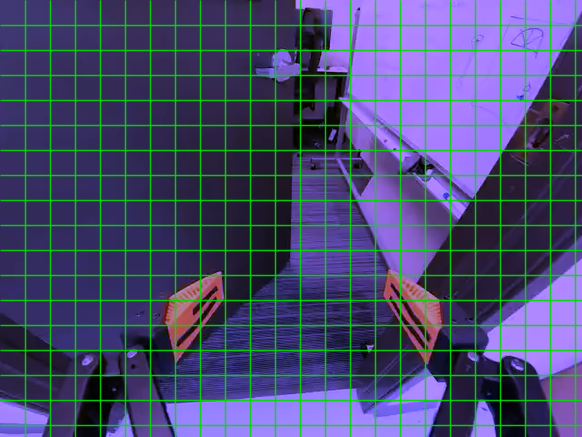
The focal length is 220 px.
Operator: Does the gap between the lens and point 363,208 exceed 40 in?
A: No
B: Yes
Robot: B: Yes
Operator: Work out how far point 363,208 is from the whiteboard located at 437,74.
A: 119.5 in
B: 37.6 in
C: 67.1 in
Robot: B: 37.6 in
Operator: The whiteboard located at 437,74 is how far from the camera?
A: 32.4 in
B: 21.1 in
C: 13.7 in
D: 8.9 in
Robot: A: 32.4 in
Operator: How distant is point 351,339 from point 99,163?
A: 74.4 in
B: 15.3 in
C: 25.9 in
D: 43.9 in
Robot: D: 43.9 in
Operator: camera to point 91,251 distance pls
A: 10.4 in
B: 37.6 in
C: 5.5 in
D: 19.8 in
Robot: D: 19.8 in
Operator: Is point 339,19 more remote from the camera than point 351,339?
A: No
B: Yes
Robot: B: Yes
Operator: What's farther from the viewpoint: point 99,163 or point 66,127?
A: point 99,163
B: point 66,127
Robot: A: point 99,163
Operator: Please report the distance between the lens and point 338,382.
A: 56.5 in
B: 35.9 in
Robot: B: 35.9 in
